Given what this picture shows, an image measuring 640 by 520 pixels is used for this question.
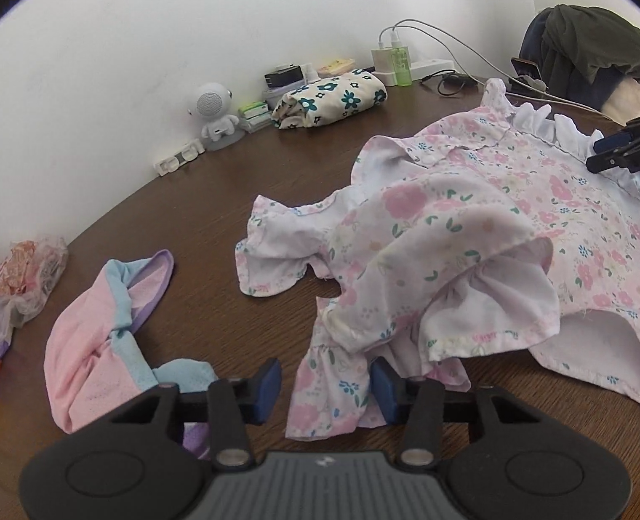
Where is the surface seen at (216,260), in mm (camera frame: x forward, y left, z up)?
(287, 99, 0)

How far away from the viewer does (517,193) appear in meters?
0.236

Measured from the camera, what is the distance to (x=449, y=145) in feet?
1.003

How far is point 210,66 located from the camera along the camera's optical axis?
1.704 ft

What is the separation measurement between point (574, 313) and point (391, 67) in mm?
621

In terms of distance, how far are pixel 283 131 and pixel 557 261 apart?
1.551ft

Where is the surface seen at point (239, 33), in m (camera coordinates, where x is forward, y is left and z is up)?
(0.505, 0.165, 0.470)

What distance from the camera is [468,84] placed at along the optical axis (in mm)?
517

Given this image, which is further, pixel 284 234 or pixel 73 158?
pixel 73 158

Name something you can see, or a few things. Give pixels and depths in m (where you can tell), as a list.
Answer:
- floral dress (473, 240)
- table (200, 206): 0.388 m

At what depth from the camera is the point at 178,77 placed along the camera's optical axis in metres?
0.501

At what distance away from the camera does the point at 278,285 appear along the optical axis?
0.234m

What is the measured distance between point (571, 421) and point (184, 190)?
1.727 feet

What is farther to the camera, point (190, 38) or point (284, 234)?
point (190, 38)

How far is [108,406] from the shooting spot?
15.4 centimetres

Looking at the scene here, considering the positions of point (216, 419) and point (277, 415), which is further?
point (277, 415)

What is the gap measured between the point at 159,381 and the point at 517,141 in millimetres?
423

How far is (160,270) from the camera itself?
29.6 cm
